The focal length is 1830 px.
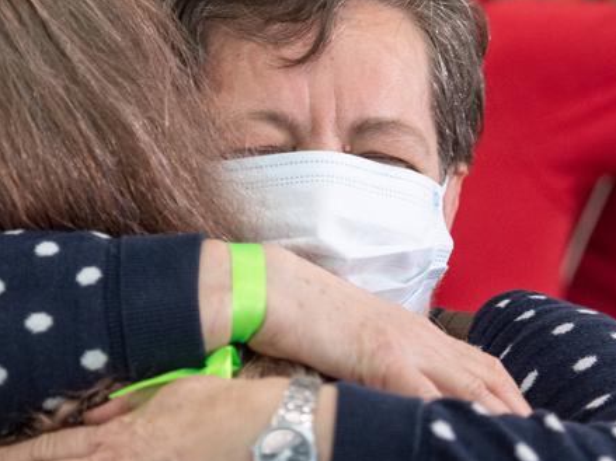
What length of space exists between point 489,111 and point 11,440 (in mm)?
897

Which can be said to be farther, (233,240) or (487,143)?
(487,143)

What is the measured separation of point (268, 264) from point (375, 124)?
211 millimetres

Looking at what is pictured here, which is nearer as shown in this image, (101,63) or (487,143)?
(101,63)

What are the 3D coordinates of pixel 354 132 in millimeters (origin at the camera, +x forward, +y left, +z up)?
(1544, -39, 83)

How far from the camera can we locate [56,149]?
4.55 feet

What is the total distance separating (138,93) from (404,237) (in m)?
0.27

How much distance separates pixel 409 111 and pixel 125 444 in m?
0.41

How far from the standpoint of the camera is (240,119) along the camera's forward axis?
5.06 feet

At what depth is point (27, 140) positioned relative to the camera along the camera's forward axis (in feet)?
4.54

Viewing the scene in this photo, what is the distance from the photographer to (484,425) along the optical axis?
1293 mm

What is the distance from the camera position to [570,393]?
4.80 feet

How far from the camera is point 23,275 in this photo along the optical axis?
1.33 meters

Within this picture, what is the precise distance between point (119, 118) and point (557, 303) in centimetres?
43

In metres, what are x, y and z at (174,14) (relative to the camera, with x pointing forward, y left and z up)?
(1.58, 0.11, 0.19)

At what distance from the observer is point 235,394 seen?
134 centimetres

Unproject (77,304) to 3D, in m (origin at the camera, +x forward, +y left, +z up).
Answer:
(1.33, 0.17, -0.05)

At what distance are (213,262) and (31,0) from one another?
0.25 m

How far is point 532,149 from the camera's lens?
6.96 ft

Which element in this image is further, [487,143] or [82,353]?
[487,143]

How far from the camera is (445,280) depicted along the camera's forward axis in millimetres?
2028
